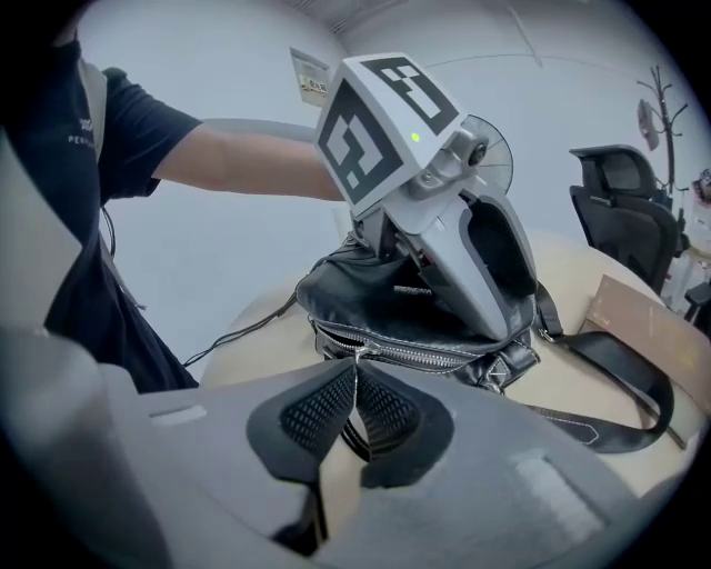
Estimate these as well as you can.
[INFO] pixel (x=376, y=320) distance to camera: 13.3 cm
[INFO] the silver toothed zipper track @ (x=439, y=357) distance to camera: 10.2 cm
[INFO] pixel (x=263, y=249) distance to camera: 82.6 cm
